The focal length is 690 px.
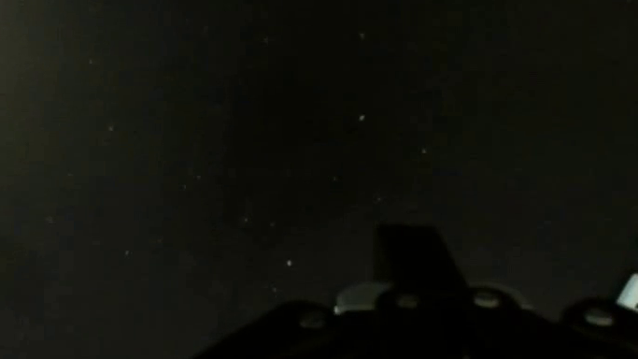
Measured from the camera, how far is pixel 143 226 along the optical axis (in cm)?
20.6

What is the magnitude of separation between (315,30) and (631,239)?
0.121 metres

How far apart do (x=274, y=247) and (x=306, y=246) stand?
10mm

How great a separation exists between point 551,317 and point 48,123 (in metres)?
0.169

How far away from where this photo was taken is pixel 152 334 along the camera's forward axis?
212mm

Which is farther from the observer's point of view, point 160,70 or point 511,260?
point 511,260

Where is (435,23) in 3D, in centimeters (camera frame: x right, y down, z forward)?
(3.5, -4.6, 20.7)

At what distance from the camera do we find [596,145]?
0.218m

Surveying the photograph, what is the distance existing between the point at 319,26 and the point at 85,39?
0.068 meters

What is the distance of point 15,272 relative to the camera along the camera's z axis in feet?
0.669

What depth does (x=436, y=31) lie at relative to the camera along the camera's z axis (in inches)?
8.15

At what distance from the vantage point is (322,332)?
0.384 feet

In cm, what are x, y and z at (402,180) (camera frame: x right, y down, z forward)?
(2.5, 0.0, 21.3)

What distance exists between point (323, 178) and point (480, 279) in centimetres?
6.0

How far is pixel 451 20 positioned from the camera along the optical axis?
0.679ft

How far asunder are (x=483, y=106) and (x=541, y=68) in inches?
0.82

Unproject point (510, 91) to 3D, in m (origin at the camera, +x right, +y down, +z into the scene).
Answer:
(0.058, -0.027, 0.212)

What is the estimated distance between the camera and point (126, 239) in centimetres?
20.6

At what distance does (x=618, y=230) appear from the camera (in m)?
0.223
